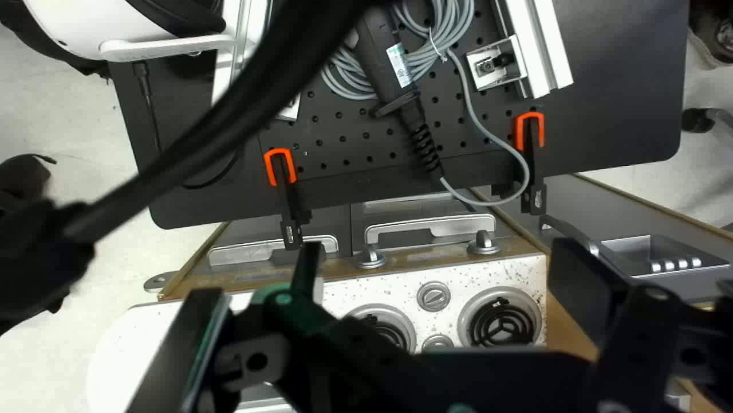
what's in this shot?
A wrist or gripper camera looks down on a dark perforated board with a coiled grey cable and orange-tipped clamps, next to a small white play-style stove with coil burners.

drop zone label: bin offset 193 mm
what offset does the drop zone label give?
The label gives an offset of 193 mm.

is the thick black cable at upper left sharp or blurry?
Blurry, it's out of focus.

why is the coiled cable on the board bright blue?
It isn't, the cable is grey.

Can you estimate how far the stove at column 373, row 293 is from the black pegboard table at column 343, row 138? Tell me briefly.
roughly 12.2 in

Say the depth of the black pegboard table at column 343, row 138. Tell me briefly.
Depth: 18.0 in.

